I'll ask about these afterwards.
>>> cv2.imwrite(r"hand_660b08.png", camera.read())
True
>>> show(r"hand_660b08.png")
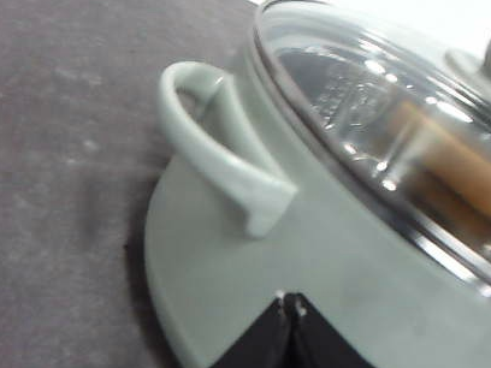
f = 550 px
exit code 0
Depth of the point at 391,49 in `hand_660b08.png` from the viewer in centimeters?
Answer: 33.4
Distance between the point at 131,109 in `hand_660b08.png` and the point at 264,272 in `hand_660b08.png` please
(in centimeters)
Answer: 24.9
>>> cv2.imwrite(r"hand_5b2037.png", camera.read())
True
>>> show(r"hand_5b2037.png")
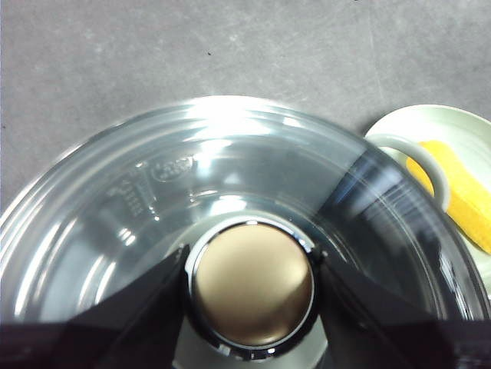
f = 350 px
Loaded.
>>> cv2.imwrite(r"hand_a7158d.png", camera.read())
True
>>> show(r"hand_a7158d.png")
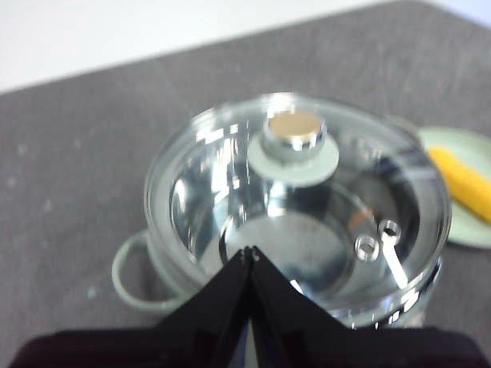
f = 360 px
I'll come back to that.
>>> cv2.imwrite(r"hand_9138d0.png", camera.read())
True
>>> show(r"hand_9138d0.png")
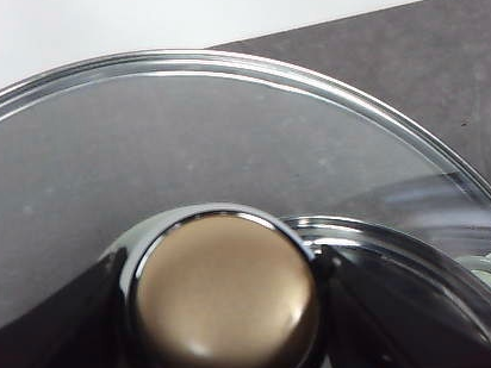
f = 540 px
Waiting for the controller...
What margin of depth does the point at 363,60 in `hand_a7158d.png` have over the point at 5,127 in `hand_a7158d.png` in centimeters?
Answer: 10.2
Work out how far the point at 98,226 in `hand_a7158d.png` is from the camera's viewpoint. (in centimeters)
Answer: 44.5
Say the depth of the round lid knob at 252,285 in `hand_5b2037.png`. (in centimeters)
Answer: 10.9
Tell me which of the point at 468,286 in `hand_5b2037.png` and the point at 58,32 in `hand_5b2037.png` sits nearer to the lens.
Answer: point at 468,286 in `hand_5b2037.png`
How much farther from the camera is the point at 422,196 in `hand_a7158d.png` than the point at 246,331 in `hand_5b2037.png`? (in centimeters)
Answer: 19.4
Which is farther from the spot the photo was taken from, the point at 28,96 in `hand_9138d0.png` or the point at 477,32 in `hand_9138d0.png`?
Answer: point at 477,32 in `hand_9138d0.png`
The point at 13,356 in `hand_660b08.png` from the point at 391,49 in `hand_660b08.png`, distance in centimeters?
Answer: 26.1
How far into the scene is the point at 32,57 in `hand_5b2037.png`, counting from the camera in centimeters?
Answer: 38.7
